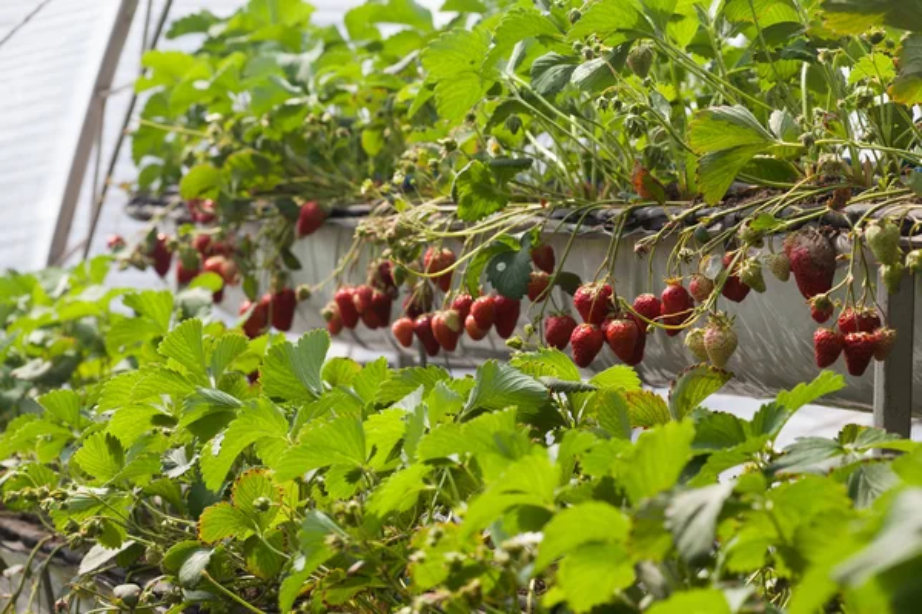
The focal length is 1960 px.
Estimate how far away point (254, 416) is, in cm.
135.9
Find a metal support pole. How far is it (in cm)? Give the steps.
Pixel: (896, 361)
Edges: (893, 432), (907, 275)
Size in the image = sqrt((907 - 893)^2 + (432 - 275)^2) = 158 px
Physical size ≈ 11.8 cm
Depth = focal length * physical size / size in the image = 1960 * 11.8 / 158 = 146.4 cm
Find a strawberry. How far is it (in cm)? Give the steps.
Pixel: (812, 261)
Edges: (804, 231), (819, 293)
Size in the image = sqrt((819 - 804)^2 + (293 - 231)^2) = 64 px
Physical size ≈ 4.7 cm
Depth = focal length * physical size / size in the image = 1960 * 4.7 / 64 = 143.9 cm
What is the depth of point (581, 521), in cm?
103.6
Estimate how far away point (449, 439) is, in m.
1.16
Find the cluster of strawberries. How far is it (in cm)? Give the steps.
Pixel: (853, 341)
Edges: (815, 350), (893, 330)
Size in the image = sqrt((893 - 815)^2 + (350 - 330)^2) = 81 px
Physical size ≈ 5.7 cm
Depth = focal length * physical size / size in the image = 1960 * 5.7 / 81 = 137.9 cm
